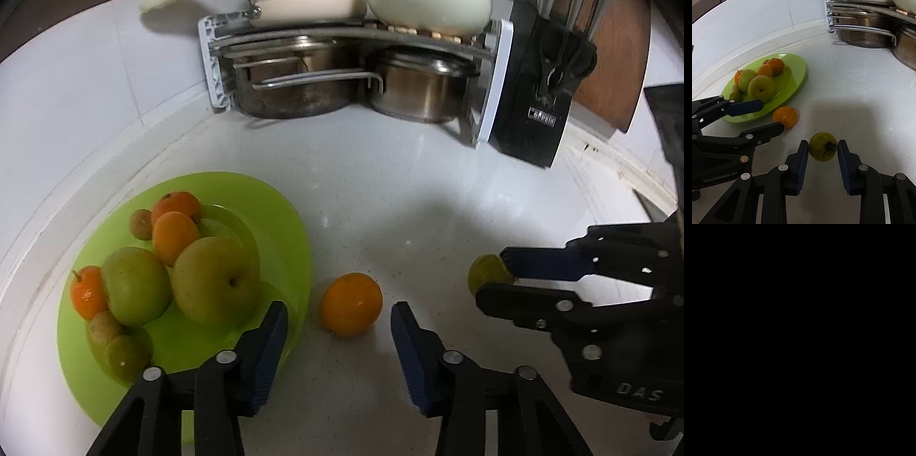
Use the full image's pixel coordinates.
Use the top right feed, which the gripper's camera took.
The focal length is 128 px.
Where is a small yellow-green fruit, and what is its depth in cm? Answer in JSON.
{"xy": [823, 146], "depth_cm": 11.4}
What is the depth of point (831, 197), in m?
0.117
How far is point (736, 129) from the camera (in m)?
0.193
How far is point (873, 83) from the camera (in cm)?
22.0
